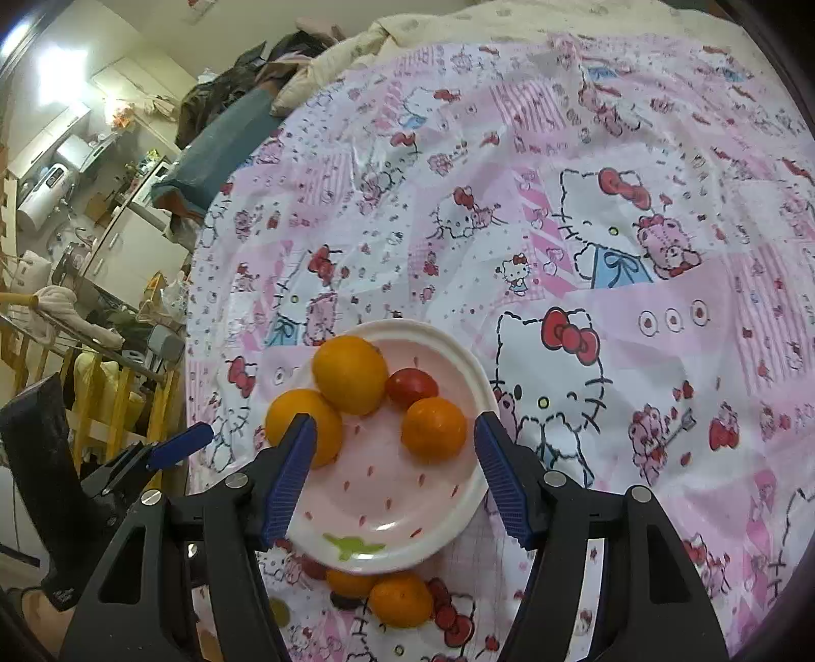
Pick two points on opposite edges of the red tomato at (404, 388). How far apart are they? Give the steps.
Actual size: about 3.5 cm
Edges: (388, 396), (431, 377)
Apparent size = sqrt((431 - 388)^2 + (396 - 377)^2) = 47 px
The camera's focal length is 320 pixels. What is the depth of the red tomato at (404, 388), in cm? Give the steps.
Depth = focal length * actual size / apparent size = 320 * 3.5 / 47 = 23.8 cm
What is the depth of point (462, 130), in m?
0.320
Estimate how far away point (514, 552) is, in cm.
14.6
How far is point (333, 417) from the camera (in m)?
0.232
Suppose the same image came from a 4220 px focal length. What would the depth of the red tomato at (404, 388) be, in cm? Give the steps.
Depth = focal length * actual size / apparent size = 4220 * 3.5 / 47 = 314.3 cm
